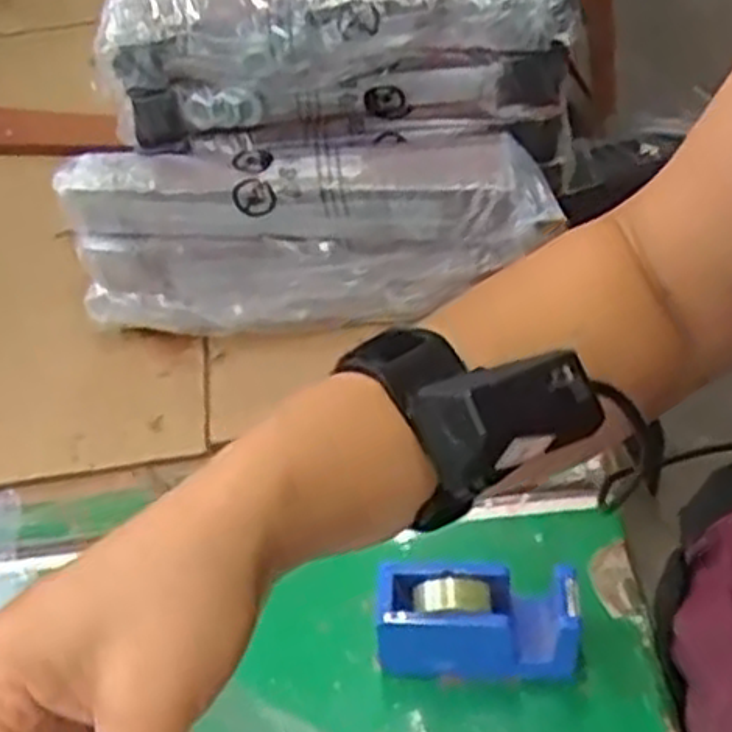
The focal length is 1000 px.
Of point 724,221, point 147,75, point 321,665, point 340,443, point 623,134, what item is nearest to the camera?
point 340,443

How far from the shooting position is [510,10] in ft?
2.433

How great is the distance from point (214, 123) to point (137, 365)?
0.217 meters

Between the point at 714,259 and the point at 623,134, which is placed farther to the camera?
the point at 623,134

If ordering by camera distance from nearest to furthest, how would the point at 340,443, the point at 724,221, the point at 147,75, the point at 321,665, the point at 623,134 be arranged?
the point at 340,443 < the point at 724,221 < the point at 321,665 < the point at 147,75 < the point at 623,134

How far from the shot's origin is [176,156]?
81.9 centimetres

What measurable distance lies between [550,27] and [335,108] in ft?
0.599

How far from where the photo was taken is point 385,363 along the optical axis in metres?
0.357

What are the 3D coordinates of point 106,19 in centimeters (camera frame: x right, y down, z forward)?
(-19.7, -26.3, 75.6)

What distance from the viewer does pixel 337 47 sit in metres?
0.776

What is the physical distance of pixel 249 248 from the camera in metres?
0.803

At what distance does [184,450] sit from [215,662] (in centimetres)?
51.9

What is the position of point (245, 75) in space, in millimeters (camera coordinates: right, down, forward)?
(-95, -229, 785)

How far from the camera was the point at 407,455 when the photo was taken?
0.343 metres

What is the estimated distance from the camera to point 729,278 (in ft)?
1.280

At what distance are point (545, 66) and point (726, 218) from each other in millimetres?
435

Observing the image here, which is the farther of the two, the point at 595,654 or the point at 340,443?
the point at 595,654

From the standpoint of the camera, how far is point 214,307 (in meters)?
0.841

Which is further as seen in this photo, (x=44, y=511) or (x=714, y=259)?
(x=44, y=511)

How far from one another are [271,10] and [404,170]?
0.159 metres

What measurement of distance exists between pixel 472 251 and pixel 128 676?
1.841 feet

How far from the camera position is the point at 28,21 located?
1.188 m

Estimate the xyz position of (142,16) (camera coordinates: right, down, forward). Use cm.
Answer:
(-17.0, -26.7, 75.9)
